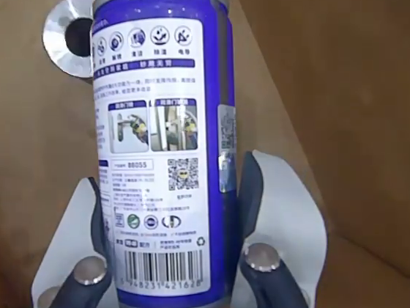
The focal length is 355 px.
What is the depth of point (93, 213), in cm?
10.4
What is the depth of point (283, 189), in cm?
10.0
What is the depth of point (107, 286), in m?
0.084
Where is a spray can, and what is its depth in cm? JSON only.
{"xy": [162, 92], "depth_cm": 9.5}
